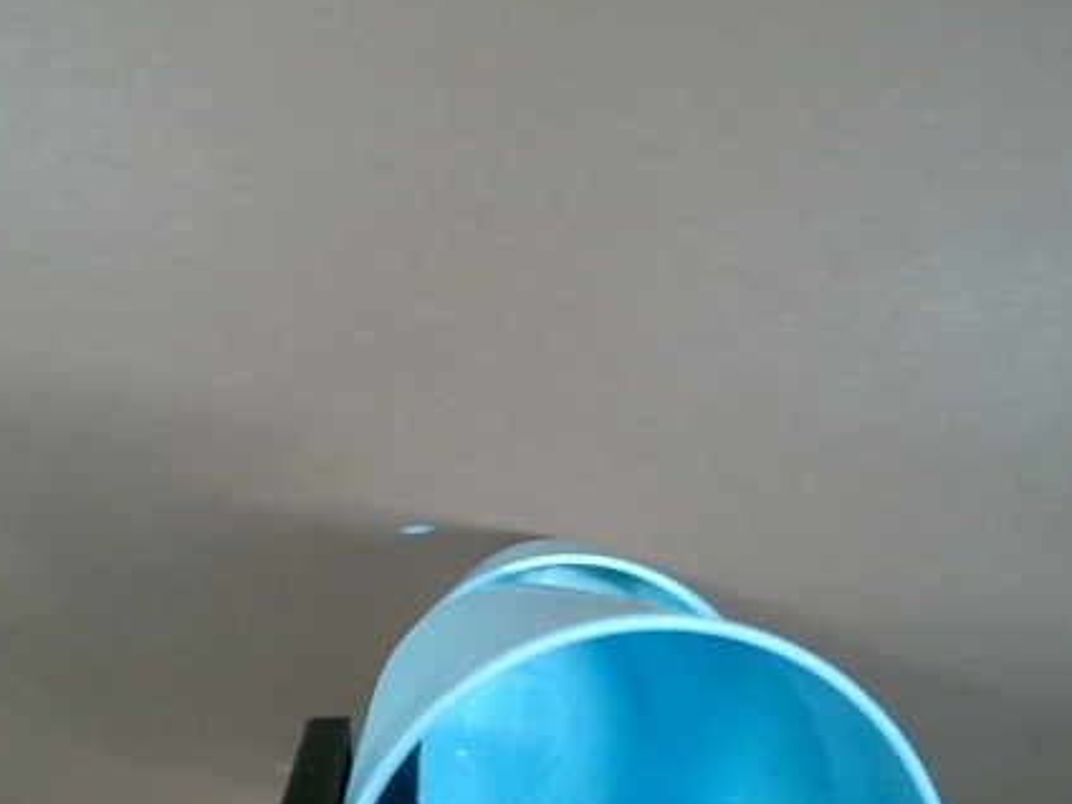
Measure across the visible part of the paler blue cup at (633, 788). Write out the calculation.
Physical size ≈ 7.8 cm
Edge pixels: (350, 788), (934, 790)
Apparent size = √((934 − 350)² + (790 − 788)²) = 584 px
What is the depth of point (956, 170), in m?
0.258
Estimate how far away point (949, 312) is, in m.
0.260
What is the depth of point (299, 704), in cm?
28.1
